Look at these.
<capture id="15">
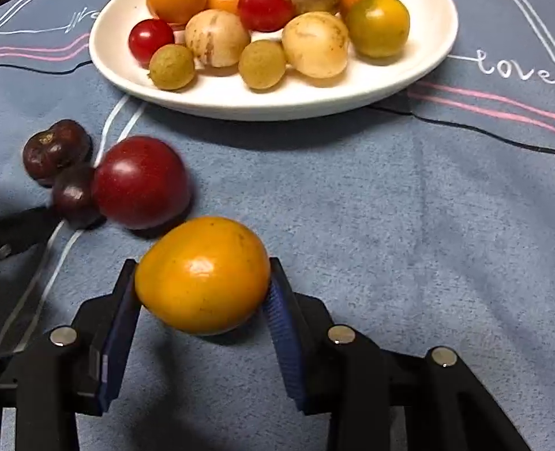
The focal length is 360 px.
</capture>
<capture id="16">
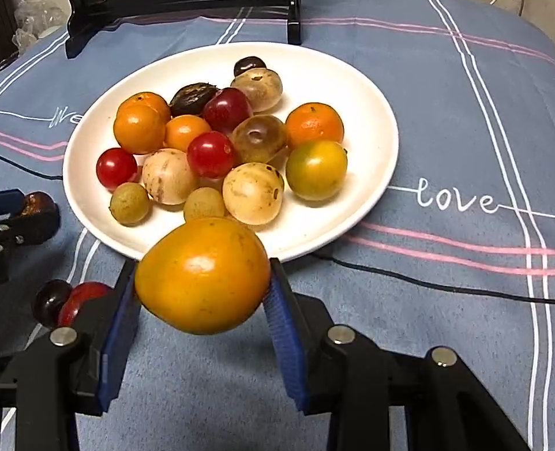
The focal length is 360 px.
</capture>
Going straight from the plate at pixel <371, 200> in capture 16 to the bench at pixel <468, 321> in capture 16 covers 9.6 cm.
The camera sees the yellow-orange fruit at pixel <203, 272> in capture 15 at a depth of 9.5 cm.
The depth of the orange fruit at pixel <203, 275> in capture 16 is 9.4 cm.
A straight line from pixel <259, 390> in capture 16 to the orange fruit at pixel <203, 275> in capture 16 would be 10.7 cm long.
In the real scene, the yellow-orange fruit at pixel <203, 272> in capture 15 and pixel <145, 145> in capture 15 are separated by 6.8 cm, point to point.
